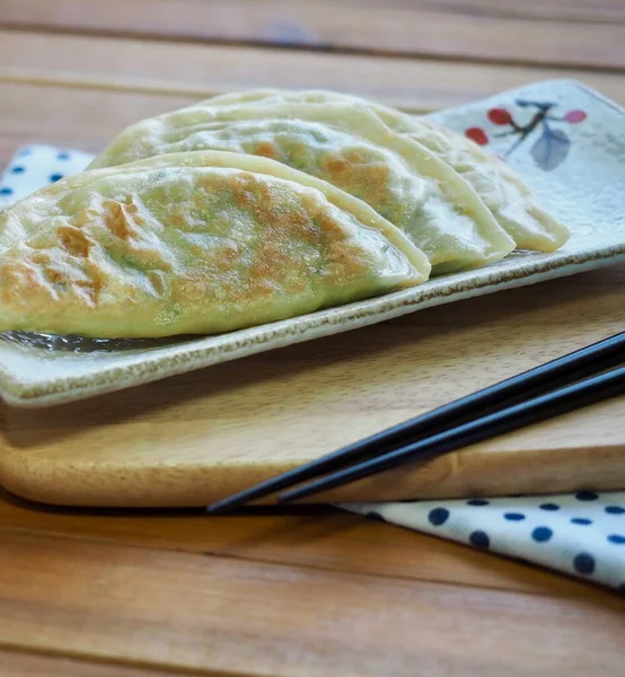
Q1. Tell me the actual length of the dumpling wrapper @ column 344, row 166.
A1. 108 mm.

